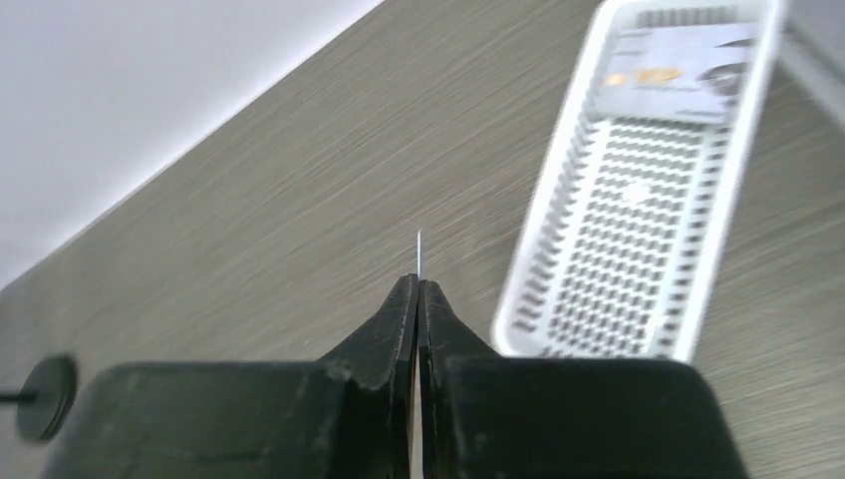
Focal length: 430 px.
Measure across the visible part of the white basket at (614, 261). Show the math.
Actual span ~ 11.1 cm
Edges: (548, 150), (734, 203)
Span in the image = sqrt((734 - 548)**2 + (203 - 150)**2) = 193 px
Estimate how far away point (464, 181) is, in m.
0.36
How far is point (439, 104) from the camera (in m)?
0.40
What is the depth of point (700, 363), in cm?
25.4
